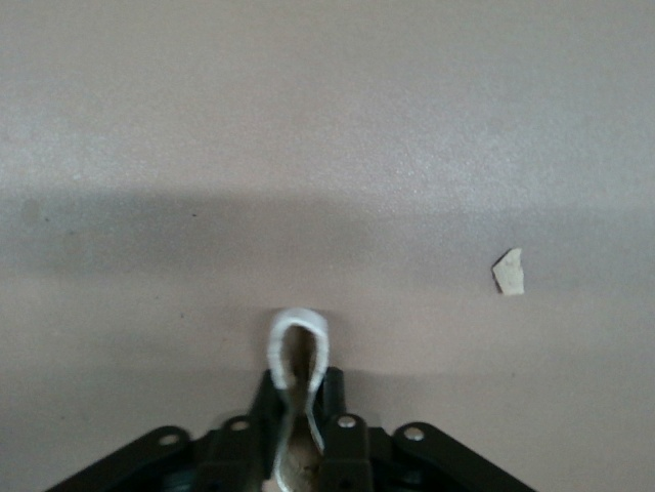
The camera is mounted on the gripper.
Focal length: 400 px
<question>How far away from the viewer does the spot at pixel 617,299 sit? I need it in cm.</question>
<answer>16.0 centimeters</answer>
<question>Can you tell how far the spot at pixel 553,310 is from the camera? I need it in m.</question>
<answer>0.159 meters</answer>
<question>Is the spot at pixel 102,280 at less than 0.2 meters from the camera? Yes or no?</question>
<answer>yes</answer>
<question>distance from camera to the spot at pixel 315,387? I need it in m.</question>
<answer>0.149 meters</answer>
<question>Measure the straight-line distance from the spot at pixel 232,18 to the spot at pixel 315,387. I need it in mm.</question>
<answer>137 millimeters</answer>
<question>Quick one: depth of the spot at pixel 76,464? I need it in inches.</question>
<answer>6.2 inches</answer>
